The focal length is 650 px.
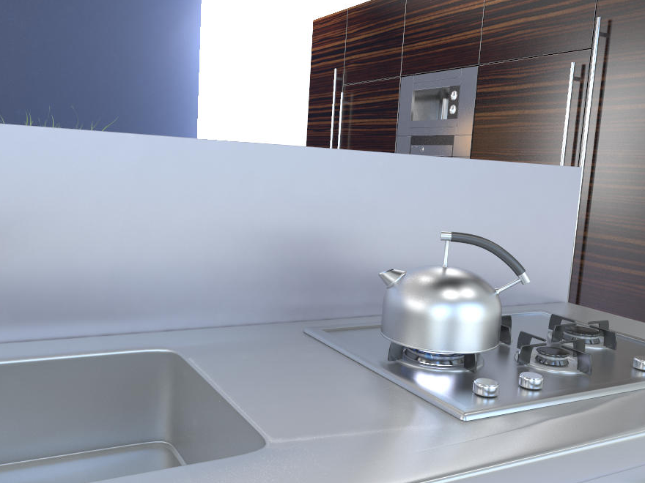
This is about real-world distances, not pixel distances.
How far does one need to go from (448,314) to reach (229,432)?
0.41m

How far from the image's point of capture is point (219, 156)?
52.3 inches

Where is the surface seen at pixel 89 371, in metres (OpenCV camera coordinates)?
(-0.41, 0.23, 1.16)

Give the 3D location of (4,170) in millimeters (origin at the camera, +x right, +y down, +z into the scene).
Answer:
(-556, -124, 1147)

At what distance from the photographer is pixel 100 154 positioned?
1.22 meters

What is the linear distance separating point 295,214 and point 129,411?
0.53 meters

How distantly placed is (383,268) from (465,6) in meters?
2.92

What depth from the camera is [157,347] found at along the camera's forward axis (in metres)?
1.21

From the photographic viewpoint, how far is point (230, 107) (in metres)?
7.66

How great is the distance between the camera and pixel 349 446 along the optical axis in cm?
82

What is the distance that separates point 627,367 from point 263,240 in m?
0.77

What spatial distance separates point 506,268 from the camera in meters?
1.75

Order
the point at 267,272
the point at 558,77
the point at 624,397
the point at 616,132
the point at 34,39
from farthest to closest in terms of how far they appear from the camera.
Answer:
the point at 34,39, the point at 558,77, the point at 616,132, the point at 267,272, the point at 624,397

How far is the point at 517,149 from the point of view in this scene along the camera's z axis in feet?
11.8

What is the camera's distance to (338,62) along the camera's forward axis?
17.4 ft

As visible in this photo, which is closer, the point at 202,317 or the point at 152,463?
the point at 152,463

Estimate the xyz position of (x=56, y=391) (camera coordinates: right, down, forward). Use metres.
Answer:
(-0.46, 0.26, 1.13)

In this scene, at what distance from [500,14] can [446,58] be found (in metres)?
0.49

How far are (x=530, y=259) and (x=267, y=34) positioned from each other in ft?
18.0

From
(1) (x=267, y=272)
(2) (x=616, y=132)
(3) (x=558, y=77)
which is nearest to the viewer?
(1) (x=267, y=272)

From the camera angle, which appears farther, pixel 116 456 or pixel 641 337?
pixel 641 337

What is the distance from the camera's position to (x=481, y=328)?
3.67ft
